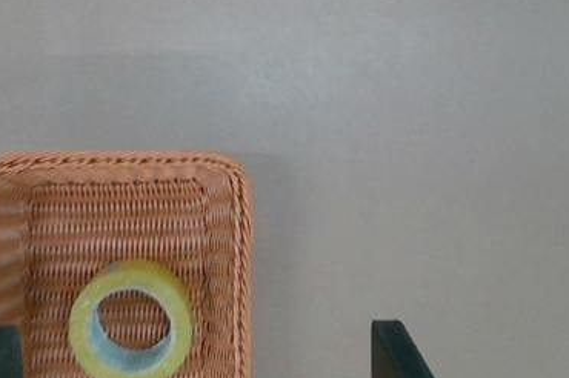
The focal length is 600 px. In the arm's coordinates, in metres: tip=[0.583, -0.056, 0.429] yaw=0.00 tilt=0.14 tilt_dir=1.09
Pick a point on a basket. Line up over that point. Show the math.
Basket: pixel (56, 214)
Going straight down, the gripper lands at: (194, 181)
Error right in the image ≈ -0.134 m
Error up in the image ≈ -0.030 m
Image right, in the arm's axes = (cos(yaw), sin(yaw)) = (cos(0.00), sin(0.00)) = (1.000, 0.000)
Image up, in the arm's axes = (-sin(yaw), cos(yaw)) = (0.000, 1.000)
Move = error right × image right + error up × image up = -0.134 × (1.000, 0.000) + (-0.030) × (0.000, 1.000) = (-0.134, -0.030) m
Target = tip + move = (0.583, -0.056) + (-0.134, -0.030) = (0.449, -0.086) m
Length of the move = √((-0.134)² + (-0.030)²) = 0.137 m
Already lined up (within 0.02 m)? 0.137 ≥ 0.02, so no
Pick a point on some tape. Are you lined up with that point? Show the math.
Tape: pixel (120, 368)
Going straight down, the gripper lands at: (194, 181)
Error right in the image ≈ -0.072 m
Error up in the image ≈ -0.170 m
Image right, in the arm's axes = (cos(yaw), sin(yaw)) = (cos(0.00), sin(0.00)) = (1.000, 0.000)
Image up, in the arm's axes = (-sin(yaw), cos(yaw)) = (0.000, 1.000)
Move = error right × image right + error up × image up = -0.072 × (1.000, 0.000) + (-0.170) × (0.000, 1.000) = (-0.072, -0.170) m
Target = tip + move = (0.583, -0.056) + (-0.072, -0.170) = (0.511, -0.226) m
Length of the move = √((-0.072)² + (-0.170)²) = 0.185 m
Lined up (within 0.02 m)? 0.185 ≥ 0.02, so no
